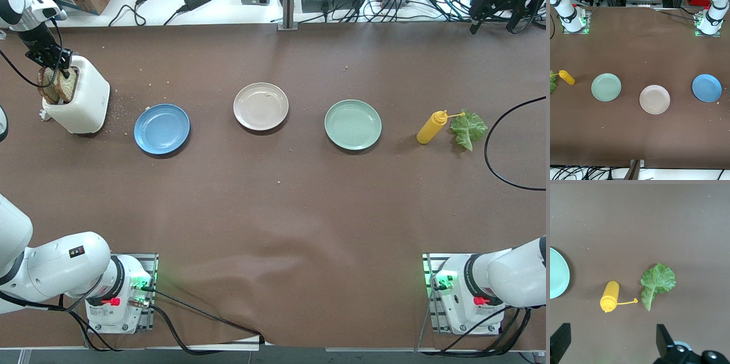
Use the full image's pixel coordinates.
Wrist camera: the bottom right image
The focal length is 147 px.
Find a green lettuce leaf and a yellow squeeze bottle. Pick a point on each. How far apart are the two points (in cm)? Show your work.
Green lettuce leaf: at (657, 281), depth: about 51.5 cm
Yellow squeeze bottle: at (610, 300), depth: about 39.7 cm
Gap across the image: about 16.2 cm
Depth gap = 51.5 - 39.7 = 11.8 cm
Distance = sqrt(gap across the image^2 + depth gap^2) = sqrt(16.2^2 + 11.8^2) = 20.0 cm
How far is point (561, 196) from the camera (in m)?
0.460
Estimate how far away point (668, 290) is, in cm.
52.6
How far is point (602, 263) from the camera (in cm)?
52.0
